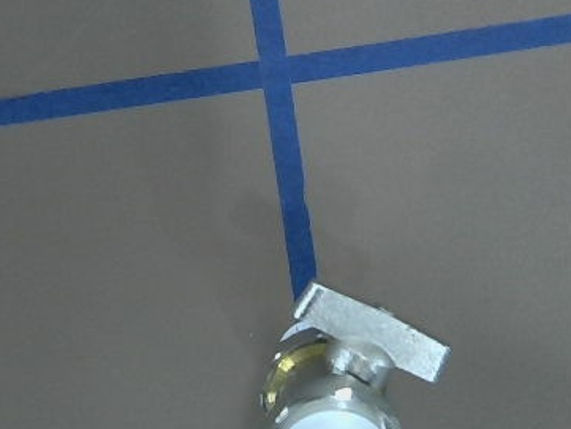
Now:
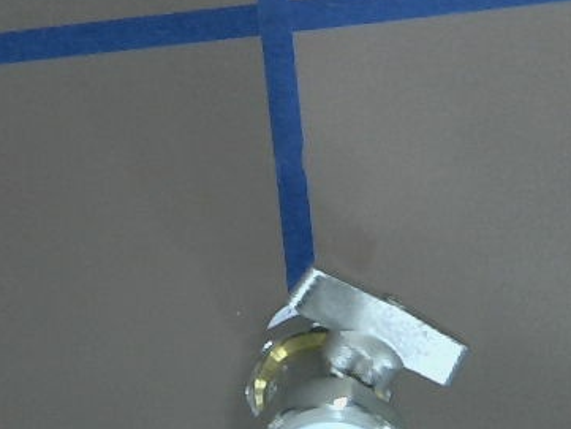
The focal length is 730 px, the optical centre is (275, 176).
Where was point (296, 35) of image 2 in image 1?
[295, 86]
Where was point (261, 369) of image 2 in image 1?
[273, 379]
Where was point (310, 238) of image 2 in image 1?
[314, 262]
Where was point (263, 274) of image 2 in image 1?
[273, 298]
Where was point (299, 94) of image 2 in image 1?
[299, 138]
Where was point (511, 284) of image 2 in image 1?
[494, 298]
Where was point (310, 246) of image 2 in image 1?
[314, 269]
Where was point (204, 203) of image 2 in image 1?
[218, 237]
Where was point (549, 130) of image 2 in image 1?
[521, 162]
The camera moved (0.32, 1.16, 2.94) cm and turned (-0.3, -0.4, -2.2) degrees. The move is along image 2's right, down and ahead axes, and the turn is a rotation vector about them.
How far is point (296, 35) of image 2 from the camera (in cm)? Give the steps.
In image 1: (295, 86)
Lens distortion: small
With the camera's turn undone = (295, 86) rotated by (0.3, 0.4, 2.2) degrees = (304, 83)
Shift in y = 83 − 35 = 48 px
Pixels from centre = 83 − 176 = -93 px
Depth = (focal length × move down − pixels from centre × move ahead) ÷ shift = (730 × 1.16 − (-93) × 2.94) ÷ 48 = (846.8 − (-273.42)) ÷ 48 = 1120.22 ÷ 48 = 23.3 cm
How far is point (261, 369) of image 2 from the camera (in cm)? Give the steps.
In image 1: (273, 379)
Lens distortion: small
With the camera's turn undone = (273, 379) rotated by (0.3, 0.4, 2.2) degrees = (270, 375)
Shift in x = 270 − 261 = 9 px, too small to triangulate
Estimated depth ≈ 23.4 cm
